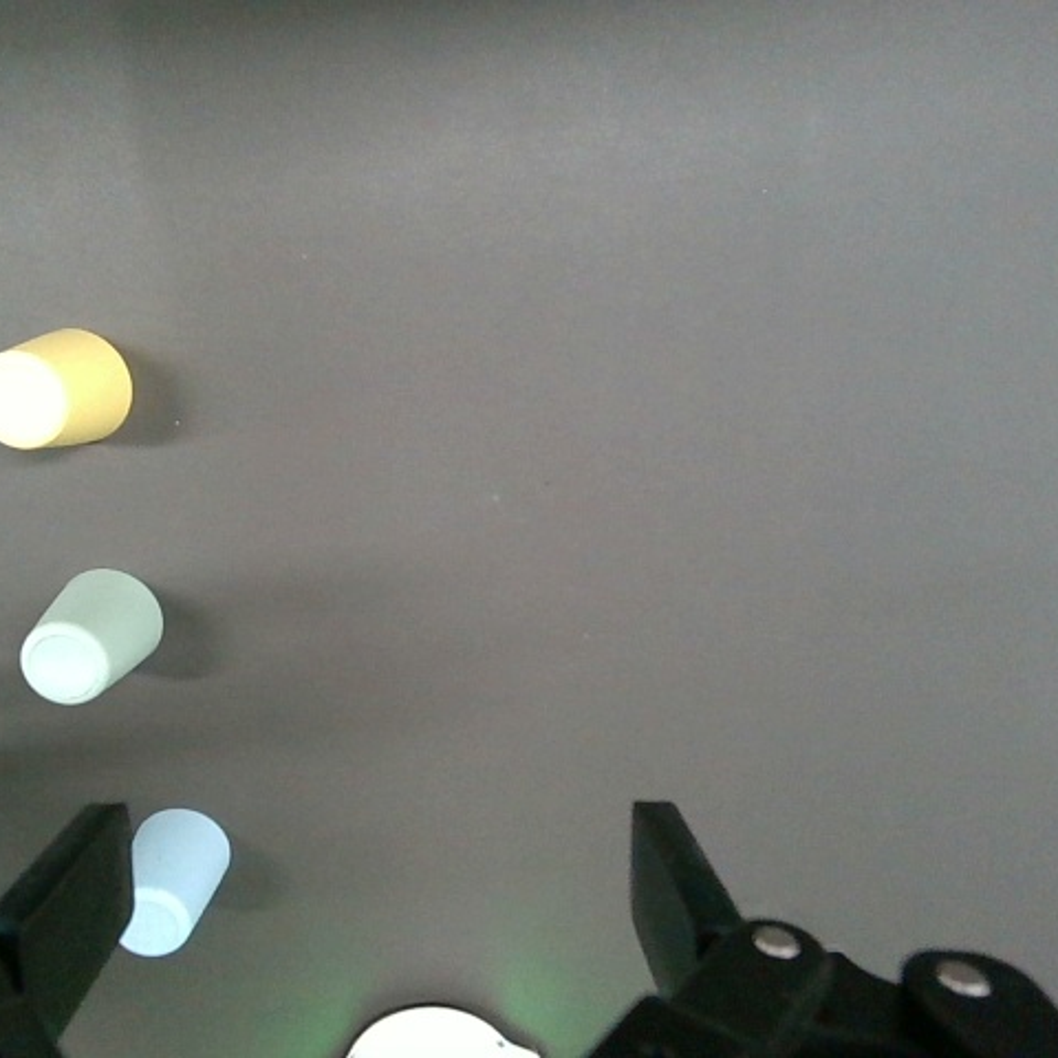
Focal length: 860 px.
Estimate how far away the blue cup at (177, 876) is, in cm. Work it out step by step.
Actual size ≈ 10.5 cm
Endpoints: (168, 956), (186, 809)
Size in pixels = sqrt((186 - 168)^2 + (956 - 809)^2) = 148 px
Depth = focal length * actual size / size in pixels = 860 * 10.5 / 148 = 61.0 cm
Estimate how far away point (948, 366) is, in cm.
56.9
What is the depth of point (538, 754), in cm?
64.6
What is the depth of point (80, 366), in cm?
51.7
